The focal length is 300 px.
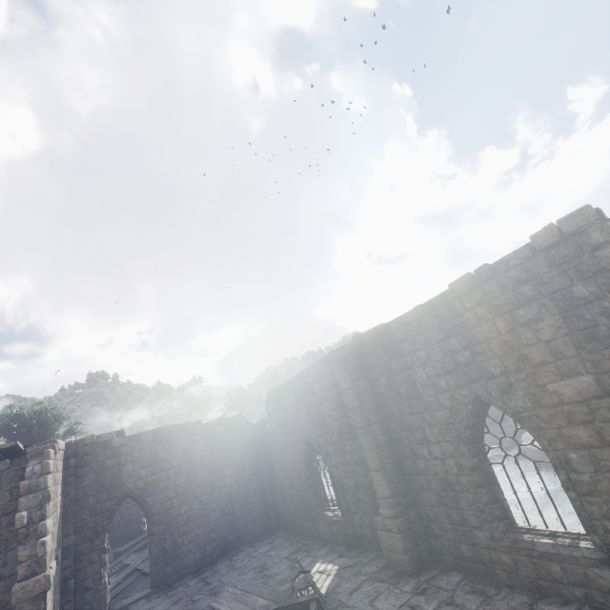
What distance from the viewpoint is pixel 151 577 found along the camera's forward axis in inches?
525

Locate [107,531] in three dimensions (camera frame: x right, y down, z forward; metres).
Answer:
(-8.52, 9.75, 13.14)

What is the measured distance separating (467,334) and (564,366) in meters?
1.99

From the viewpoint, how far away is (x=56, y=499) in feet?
35.8

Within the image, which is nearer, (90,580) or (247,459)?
(90,580)

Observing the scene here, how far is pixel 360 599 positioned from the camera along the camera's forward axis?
8.29 m

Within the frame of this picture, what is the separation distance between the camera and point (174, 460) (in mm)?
15406

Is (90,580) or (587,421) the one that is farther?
(90,580)

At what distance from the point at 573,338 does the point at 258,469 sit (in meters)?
16.1

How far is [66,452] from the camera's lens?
43.8 ft

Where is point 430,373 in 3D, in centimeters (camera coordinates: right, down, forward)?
(354, 193, 862)

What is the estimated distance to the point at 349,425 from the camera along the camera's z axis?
1146cm

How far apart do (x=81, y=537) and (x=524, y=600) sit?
1553 cm

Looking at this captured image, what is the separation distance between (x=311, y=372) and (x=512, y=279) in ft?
27.8

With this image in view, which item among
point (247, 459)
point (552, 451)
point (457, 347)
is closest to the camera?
point (552, 451)

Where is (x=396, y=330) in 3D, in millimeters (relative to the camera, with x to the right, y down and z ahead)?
(2837, 787, 9508)

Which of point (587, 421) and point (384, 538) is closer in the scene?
point (587, 421)

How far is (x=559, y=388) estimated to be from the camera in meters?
6.17

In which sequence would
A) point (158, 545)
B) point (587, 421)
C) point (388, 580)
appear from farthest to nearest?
point (158, 545) > point (388, 580) > point (587, 421)

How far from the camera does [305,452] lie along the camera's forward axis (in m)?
13.9

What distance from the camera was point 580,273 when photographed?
5891mm

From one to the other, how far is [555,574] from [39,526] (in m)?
13.1

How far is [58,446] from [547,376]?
15959mm
